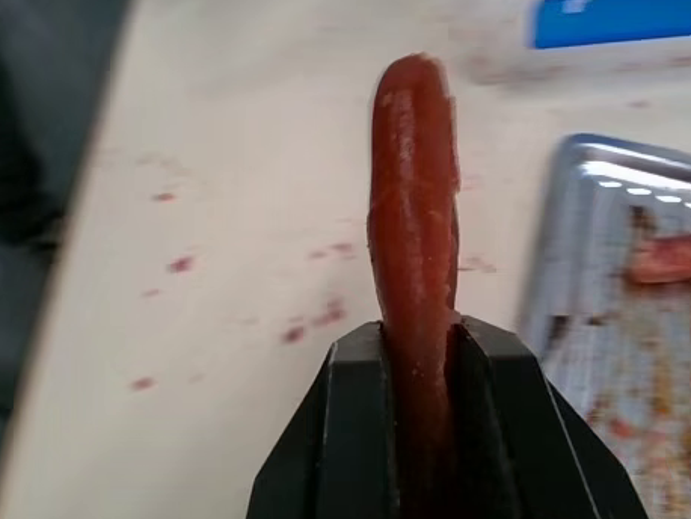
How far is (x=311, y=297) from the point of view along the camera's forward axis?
0.22m

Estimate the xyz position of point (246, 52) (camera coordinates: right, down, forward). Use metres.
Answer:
(-0.049, -0.104, 0.305)

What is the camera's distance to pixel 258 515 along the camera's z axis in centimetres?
6.0

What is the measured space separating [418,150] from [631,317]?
15.5cm

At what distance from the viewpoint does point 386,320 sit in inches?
3.28

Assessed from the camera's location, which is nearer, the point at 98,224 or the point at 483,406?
the point at 483,406

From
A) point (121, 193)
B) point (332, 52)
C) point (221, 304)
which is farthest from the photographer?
point (332, 52)

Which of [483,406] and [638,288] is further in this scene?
[638,288]

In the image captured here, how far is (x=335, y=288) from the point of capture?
22.3 centimetres

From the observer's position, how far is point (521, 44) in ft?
0.86

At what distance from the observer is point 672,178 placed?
245 mm

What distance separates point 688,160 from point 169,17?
10.44 inches

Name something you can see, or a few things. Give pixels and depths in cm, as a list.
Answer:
- red sausage [415, 213]: 8.6 cm

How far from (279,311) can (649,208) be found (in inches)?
6.14

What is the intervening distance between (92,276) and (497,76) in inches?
8.12

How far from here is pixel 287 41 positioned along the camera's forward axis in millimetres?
309

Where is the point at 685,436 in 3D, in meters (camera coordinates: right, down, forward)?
(0.111, 0.058, 0.182)

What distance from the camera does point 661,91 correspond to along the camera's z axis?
0.28 m
